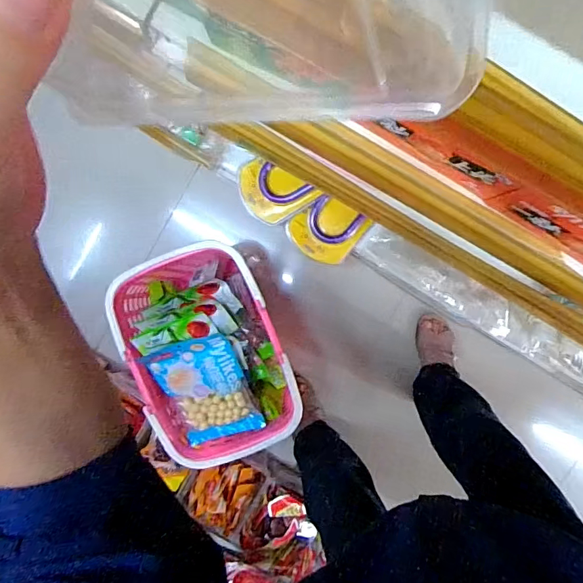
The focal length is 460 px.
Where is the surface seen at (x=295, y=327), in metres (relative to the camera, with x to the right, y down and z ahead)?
(0.010, 0.097, 1.211)

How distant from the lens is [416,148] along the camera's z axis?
0.459 m

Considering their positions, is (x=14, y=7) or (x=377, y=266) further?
(x=377, y=266)

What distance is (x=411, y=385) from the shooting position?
3.657 ft

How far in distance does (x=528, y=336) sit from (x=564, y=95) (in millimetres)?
879

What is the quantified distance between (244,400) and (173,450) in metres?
0.180

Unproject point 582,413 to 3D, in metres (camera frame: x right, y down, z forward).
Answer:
(0.758, 0.317, 1.185)

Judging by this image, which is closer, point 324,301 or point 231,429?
point 231,429

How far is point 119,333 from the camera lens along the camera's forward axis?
954mm

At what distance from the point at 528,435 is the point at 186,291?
94.8 centimetres

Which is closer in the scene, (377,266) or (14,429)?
(14,429)

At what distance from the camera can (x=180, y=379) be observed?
0.923 metres

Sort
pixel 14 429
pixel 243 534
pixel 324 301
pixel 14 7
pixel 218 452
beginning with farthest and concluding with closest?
pixel 324 301
pixel 243 534
pixel 218 452
pixel 14 429
pixel 14 7

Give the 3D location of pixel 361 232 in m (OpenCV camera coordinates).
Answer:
(0.154, -0.131, 1.006)

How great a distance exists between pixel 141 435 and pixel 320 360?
1.508ft

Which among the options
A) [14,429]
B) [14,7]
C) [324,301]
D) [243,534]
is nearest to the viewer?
[14,7]

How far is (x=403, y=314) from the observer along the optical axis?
1142mm

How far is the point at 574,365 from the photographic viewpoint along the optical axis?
99.1 cm

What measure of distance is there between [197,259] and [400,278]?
0.468 meters

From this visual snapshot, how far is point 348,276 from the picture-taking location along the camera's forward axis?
1.204m

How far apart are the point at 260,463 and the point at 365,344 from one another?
15.15 inches

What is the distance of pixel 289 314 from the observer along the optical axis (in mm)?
1224

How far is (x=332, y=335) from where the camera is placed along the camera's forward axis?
1172 millimetres
